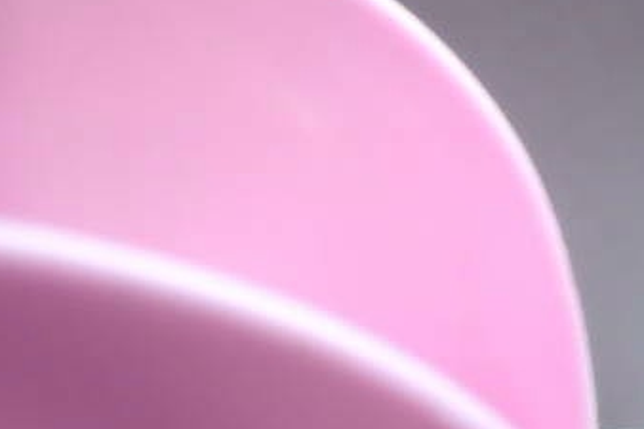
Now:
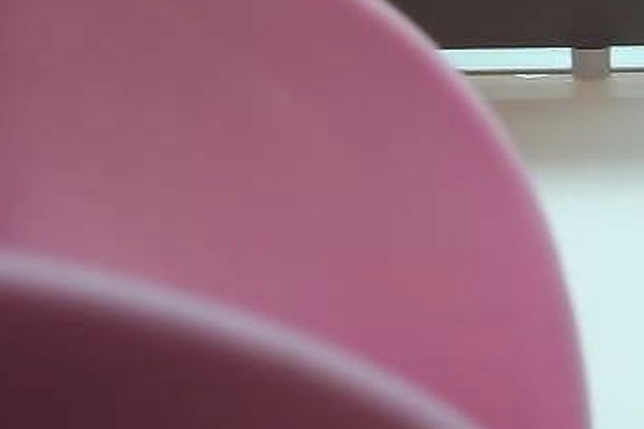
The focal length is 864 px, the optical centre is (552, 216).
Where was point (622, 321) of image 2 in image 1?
out of view
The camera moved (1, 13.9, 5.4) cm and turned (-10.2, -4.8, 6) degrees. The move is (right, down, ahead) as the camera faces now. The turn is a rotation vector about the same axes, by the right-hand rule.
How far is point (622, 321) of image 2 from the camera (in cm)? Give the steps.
In image 1: out of view, so can't triangulate
Estimated depth: about 35.2 cm
